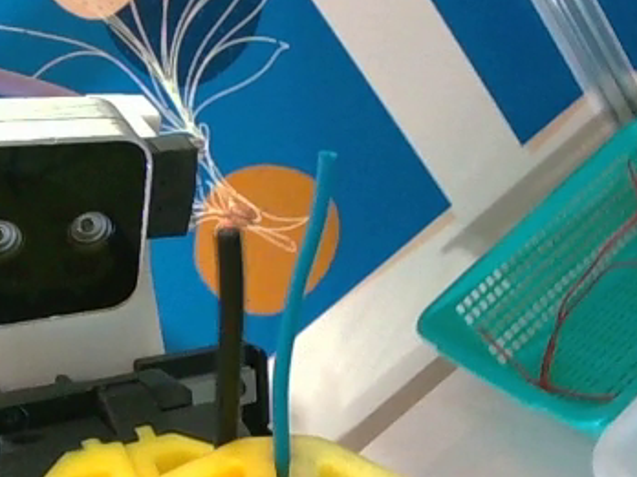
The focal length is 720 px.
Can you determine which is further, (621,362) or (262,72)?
(262,72)

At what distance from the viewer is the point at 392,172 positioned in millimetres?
799

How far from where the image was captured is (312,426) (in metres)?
0.835

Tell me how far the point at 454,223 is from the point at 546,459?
0.954ft

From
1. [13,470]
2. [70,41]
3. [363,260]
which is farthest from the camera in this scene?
[363,260]

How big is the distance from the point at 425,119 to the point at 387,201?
0.100 m

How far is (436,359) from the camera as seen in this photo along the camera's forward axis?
860 millimetres

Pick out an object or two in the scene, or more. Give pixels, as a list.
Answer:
- blue cable [293, 300]

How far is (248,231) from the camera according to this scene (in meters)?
0.760

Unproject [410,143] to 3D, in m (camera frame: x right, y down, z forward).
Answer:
(0.101, -0.105, 0.799)

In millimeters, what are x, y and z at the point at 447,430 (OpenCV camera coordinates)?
(129, 193, 740)

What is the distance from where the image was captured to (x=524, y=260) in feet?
2.456

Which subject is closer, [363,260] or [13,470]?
[13,470]

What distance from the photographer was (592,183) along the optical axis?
2.512 ft

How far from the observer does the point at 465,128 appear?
2.677ft

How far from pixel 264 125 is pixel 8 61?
25.6 centimetres

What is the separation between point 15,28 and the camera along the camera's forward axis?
64.9 centimetres

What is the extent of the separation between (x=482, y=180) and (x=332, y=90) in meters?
0.210
